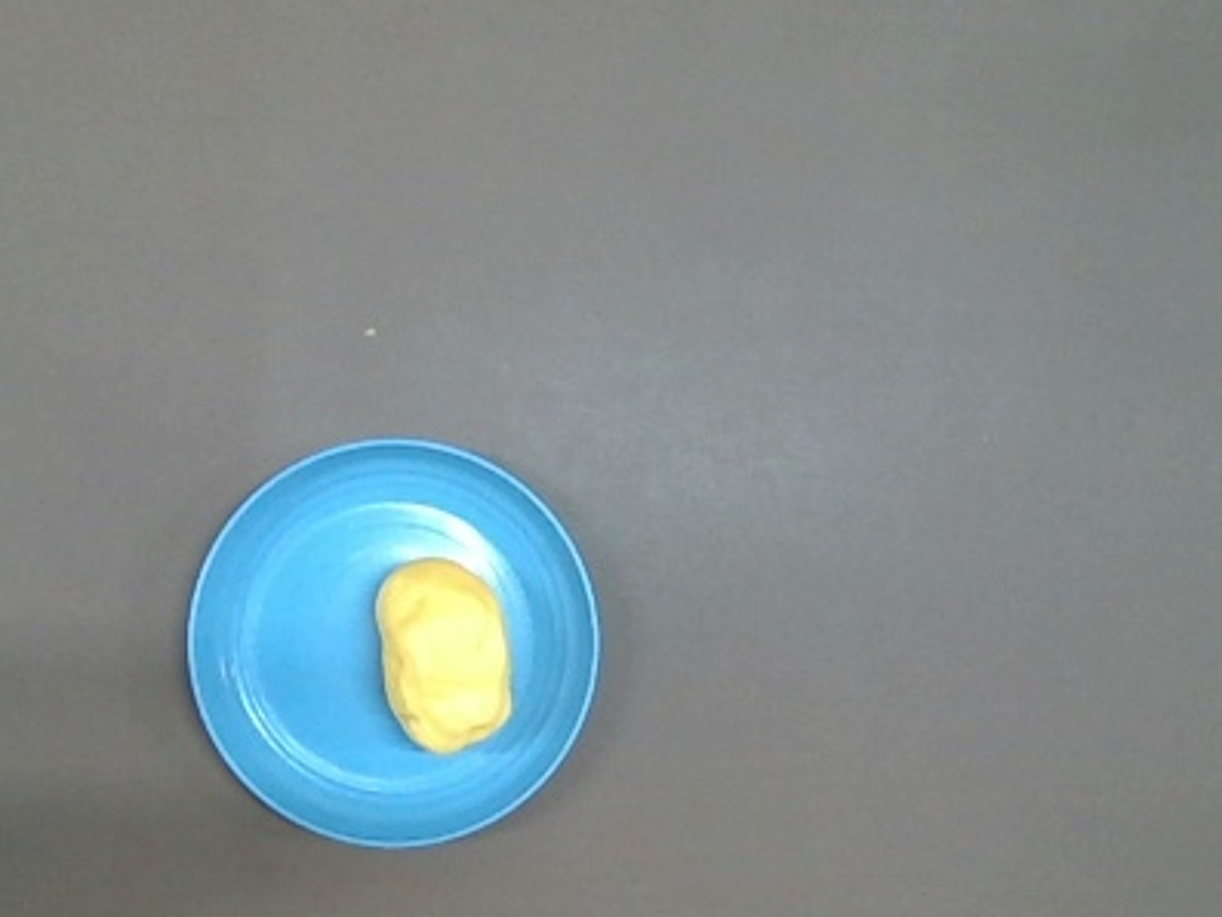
1. If the light-blue plate at (303, 724) were tagged 'small' and the yellow potato tagged 'large', would the tags be wrong?
Yes.
2. False or true: the light-blue plate at (303, 724) is not smaller than the yellow potato in real life?
True.
